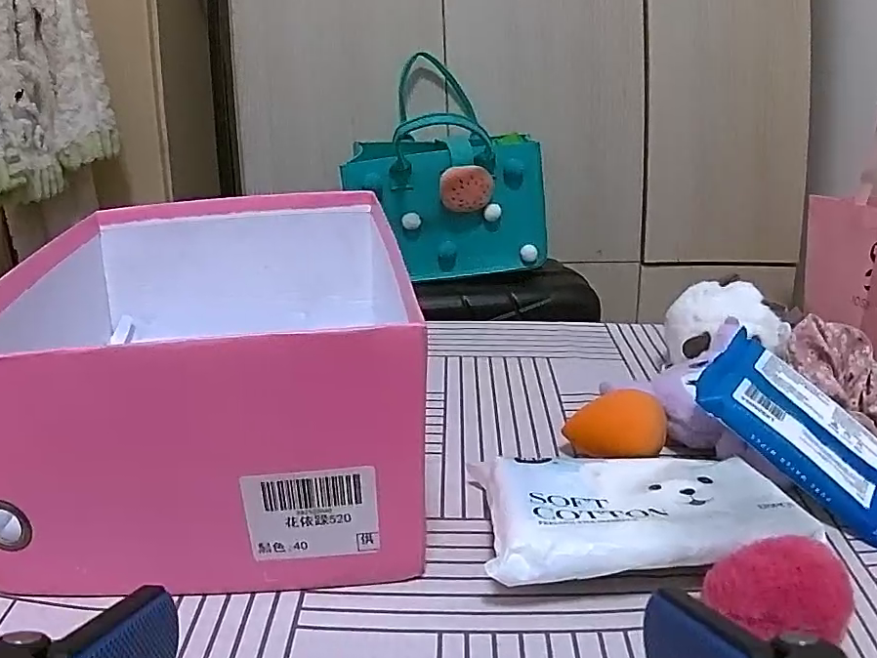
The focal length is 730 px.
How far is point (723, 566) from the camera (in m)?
0.244
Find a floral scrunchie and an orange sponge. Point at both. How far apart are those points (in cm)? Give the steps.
Floral scrunchie: at (858, 378), depth ≈ 37.8 cm
Orange sponge: at (619, 425), depth ≈ 35.7 cm
Difference in the image plane ≈ 16.8 cm
Depth difference = 37.8 - 35.7 = 2.1 cm
Distance = sqrt(difference in the image plane^2 + depth difference^2) = sqrt(16.8^2 + 2.1^2) = 16.9 cm
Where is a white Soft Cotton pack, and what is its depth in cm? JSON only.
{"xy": [639, 519], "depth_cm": 28.1}
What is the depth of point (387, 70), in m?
1.111
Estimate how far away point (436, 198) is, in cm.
103.8
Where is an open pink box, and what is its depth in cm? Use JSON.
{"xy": [170, 446], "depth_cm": 25.4}
